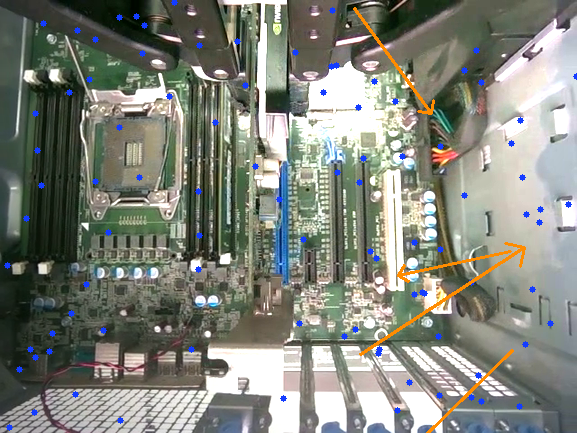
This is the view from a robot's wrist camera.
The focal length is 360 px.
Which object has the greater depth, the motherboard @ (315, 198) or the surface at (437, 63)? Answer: the motherboard @ (315, 198)
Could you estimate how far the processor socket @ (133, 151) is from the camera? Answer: 278 mm
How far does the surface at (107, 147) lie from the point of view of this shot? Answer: 278 mm
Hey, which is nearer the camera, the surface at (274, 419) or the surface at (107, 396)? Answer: the surface at (274, 419)
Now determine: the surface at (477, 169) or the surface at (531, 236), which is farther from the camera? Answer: the surface at (477, 169)
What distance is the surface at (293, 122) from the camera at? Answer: 274 mm
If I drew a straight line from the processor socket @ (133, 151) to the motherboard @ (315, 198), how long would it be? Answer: 147 mm
